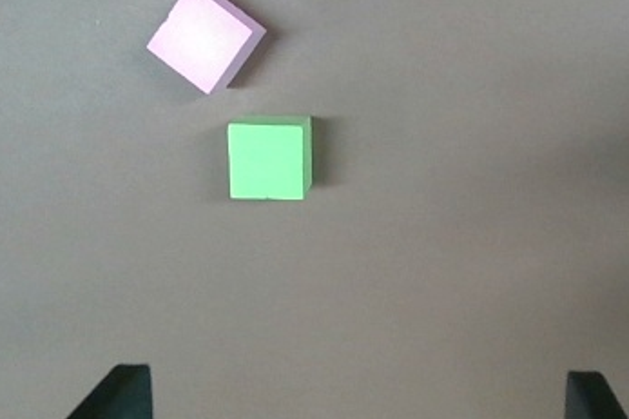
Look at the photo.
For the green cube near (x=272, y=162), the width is 0.064 m.
